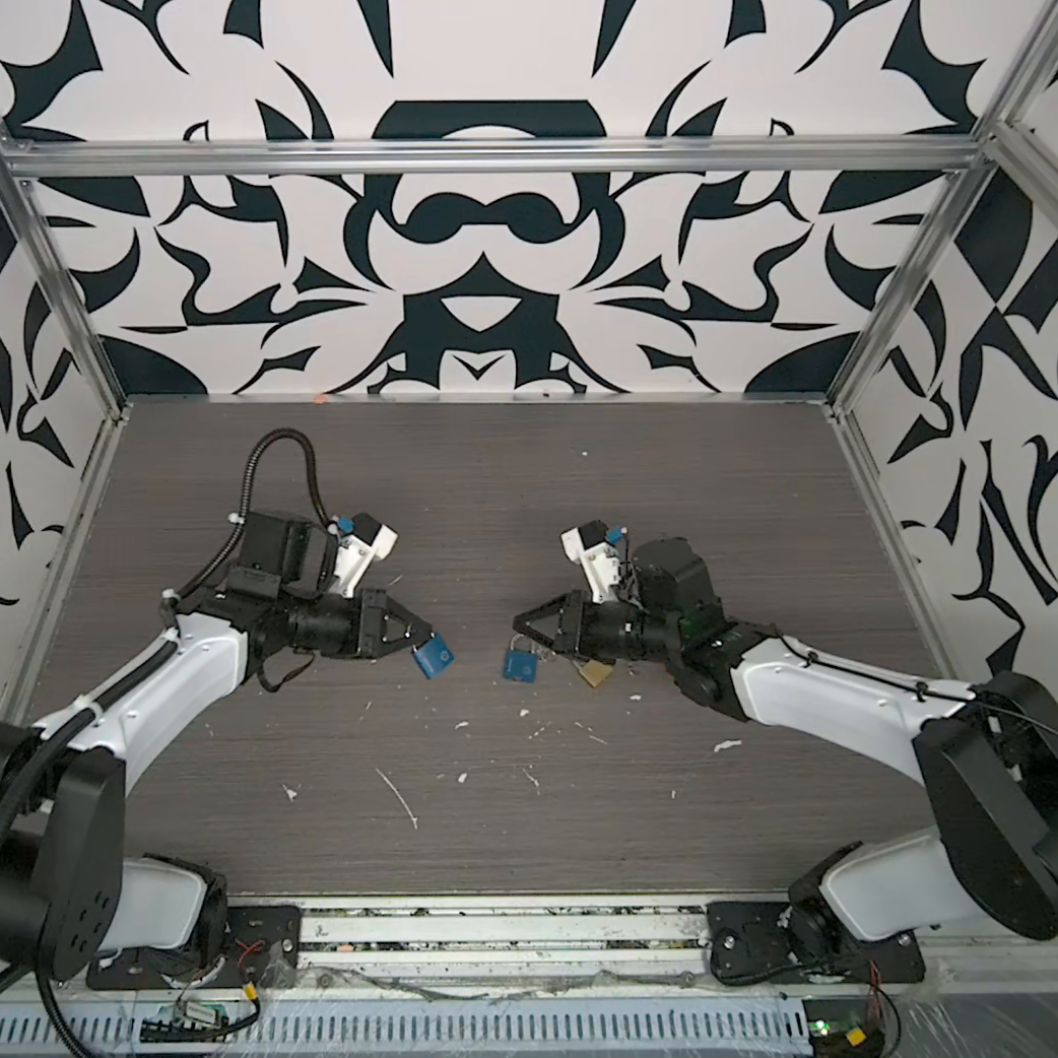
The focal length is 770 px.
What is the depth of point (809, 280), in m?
1.130
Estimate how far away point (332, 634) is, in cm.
74.6
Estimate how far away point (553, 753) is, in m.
0.889
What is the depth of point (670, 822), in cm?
84.0
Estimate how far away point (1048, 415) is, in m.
0.867
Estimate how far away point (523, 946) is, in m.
0.769
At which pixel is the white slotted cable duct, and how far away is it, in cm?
(500, 1026), 71.9 cm
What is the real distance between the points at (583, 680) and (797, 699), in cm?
36.5
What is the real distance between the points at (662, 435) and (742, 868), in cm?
64.7
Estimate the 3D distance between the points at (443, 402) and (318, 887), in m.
0.758
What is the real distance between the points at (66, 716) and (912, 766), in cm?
54.7
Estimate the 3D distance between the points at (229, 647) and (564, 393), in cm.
82.4
